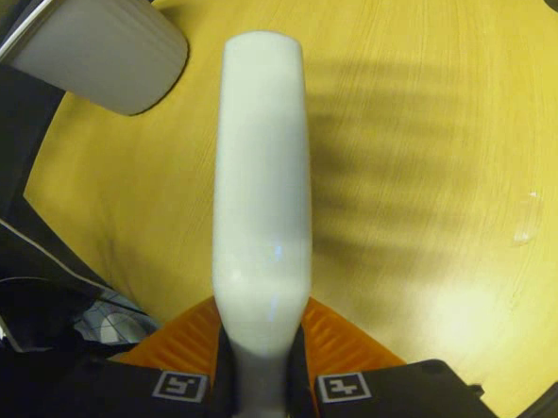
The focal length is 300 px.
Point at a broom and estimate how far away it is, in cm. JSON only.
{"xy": [261, 183], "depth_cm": 9.7}
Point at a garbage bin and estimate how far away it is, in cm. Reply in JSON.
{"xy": [96, 50], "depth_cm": 31.7}
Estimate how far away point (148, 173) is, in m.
0.41
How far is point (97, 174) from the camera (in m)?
0.47
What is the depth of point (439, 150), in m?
0.25
